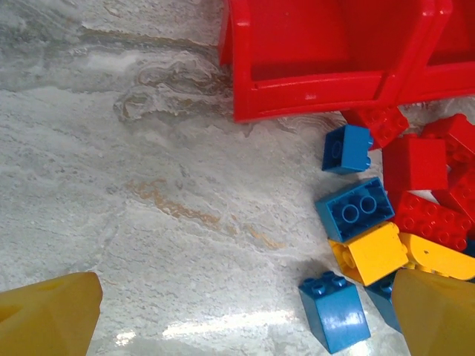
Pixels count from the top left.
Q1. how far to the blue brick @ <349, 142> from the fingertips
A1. 0.148 meters.

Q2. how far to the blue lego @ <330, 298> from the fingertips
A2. 0.126 meters.

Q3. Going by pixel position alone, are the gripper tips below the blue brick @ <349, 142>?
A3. Yes.

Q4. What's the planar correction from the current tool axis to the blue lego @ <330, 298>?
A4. Right: 0.058 meters, down: 0.085 meters.

